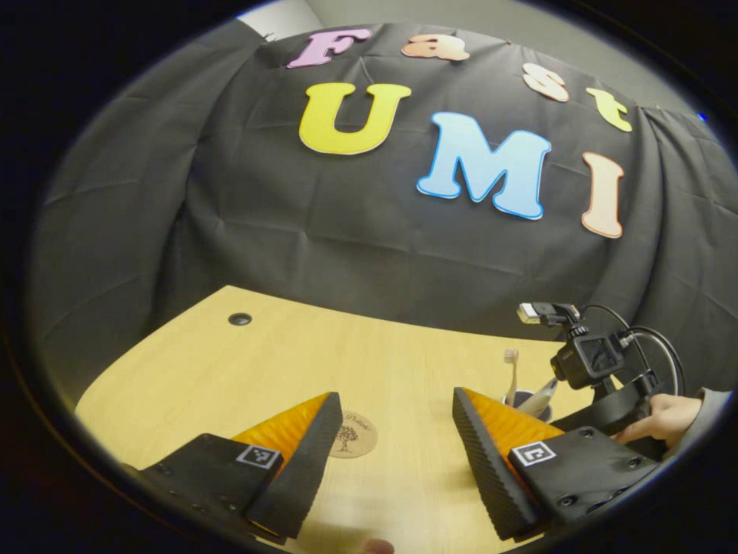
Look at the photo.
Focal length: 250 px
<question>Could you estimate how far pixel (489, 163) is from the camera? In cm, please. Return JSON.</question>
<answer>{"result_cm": 64.4}</answer>
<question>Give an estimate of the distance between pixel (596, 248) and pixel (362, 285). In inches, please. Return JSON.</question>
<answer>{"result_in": 33.9}</answer>
